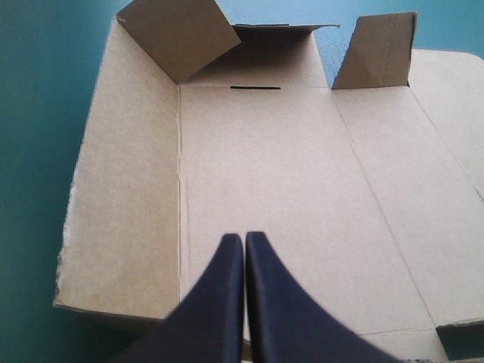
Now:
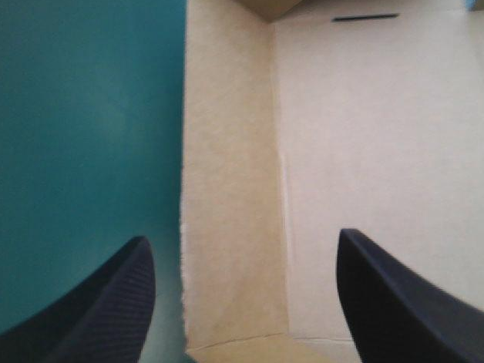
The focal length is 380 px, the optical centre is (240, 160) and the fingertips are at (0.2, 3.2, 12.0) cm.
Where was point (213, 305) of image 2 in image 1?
[95, 273]
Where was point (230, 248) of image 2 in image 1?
[122, 230]
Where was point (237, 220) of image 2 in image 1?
[132, 209]
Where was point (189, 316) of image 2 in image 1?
[66, 271]
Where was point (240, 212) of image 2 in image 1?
[136, 204]
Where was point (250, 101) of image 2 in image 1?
[156, 126]
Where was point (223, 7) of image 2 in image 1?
[138, 54]
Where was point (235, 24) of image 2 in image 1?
[147, 69]
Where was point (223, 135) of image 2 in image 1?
[127, 137]
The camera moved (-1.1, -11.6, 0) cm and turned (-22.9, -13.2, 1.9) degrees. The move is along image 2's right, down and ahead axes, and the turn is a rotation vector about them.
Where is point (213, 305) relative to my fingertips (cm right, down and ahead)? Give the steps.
Same point in image 1: (95, 273)
Lens distortion: small
Corrected for the turn = (95, 273) rotated by (22.9, 13.2, -1.9) degrees = (194, 118)
Shift in y = 118 - 305 = -187 px
Pixels from centre = 118 - 160 = -42 px
Depth = (focal length * move down - pixels from centre * move ahead) / shift = (380 * (-11.6) - (-42) * 0) / (-187) = (-4408 - 0) / (-187) = -4408 / (-187) = 23.6 cm
Right of the camera = (x - centre x) * depth / focal length = (213 - 240) * 23.6 / 380 = -1.7 cm
Down from the camera = (y - centre y) * depth / focal length = (305 - 160) * 23.6 / 380 = 9.0 cm
From the fingertips = (right, down, depth) - fingertips = (-1.7, 9.0, 23.6) - (0.2, 3.2, 12.0) = (-1.9, 5.8, 11.6) cm
Would closing now pinch that exact spot? no
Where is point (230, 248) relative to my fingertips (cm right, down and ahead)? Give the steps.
Same point in image 1: (122, 230)
Lens distortion: small
Corrected for the turn = (122, 230) rotated by (22.9, 13.2, -1.9) degrees = (214, 78)
Shift in y = 78 - 248 = -170 px
Pixels from centre = 78 - 160 = -82 px
Depth = (focal length * move down - pixels from centre * move ahead) / shift = (380 * (-11.6) - (-82) * 0) / (-170) = (-4408 - 0) / (-170) = -4408 / (-170) = 25.9 cm
Right of the camera = (x - centre x) * depth / focal length = (230 - 240) * 25.9 / 380 = -0.7 cm
Down from the camera = (y - centre y) * depth / focal length = (248 - 160) * 25.9 / 380 = 6.0 cm
From the fingertips = (right, down, depth) - fingertips = (-0.7, 6.0, 25.9) - (0.2, 3.2, 12.0) = (-0.9, 2.8, 13.9) cm
Would closing now pinch that exact spot? no
